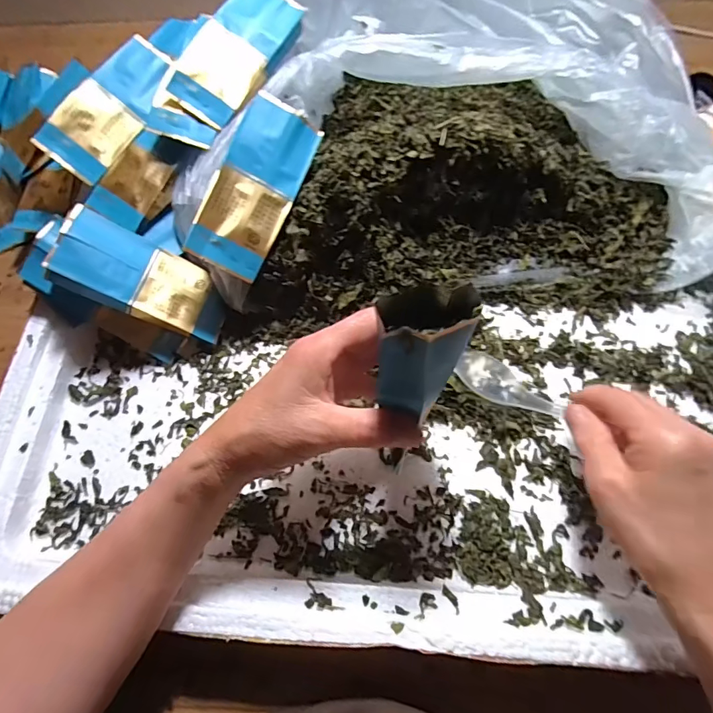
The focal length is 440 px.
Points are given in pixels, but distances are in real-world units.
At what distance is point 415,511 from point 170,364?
0.23 m

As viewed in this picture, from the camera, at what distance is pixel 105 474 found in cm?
33.0

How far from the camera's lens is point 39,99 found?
0.43 metres

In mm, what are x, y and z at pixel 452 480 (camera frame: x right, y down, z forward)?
(70, 90, 324)

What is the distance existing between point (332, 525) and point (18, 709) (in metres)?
0.18

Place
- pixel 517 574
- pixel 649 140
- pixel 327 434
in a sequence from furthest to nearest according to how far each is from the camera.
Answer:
1. pixel 649 140
2. pixel 517 574
3. pixel 327 434

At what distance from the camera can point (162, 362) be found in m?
0.36

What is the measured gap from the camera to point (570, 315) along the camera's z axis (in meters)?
0.37

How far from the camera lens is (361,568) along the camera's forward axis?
0.30 metres

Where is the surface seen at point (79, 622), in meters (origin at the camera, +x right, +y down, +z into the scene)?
(-0.140, 0.135, 0.223)

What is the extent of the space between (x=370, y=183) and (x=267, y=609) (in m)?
0.29

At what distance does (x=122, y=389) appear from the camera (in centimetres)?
35.3

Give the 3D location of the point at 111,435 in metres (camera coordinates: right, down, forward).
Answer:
(-0.192, 0.061, 0.340)

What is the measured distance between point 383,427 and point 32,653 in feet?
0.68

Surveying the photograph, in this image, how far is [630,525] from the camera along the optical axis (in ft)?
0.78

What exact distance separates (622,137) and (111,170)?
0.42 meters

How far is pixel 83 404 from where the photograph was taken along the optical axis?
0.35 metres

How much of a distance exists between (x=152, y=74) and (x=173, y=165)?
0.09m

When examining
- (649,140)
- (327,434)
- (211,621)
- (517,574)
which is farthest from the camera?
(649,140)

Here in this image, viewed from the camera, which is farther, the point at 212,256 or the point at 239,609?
the point at 212,256

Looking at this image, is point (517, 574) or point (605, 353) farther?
point (605, 353)

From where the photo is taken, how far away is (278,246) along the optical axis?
334 millimetres
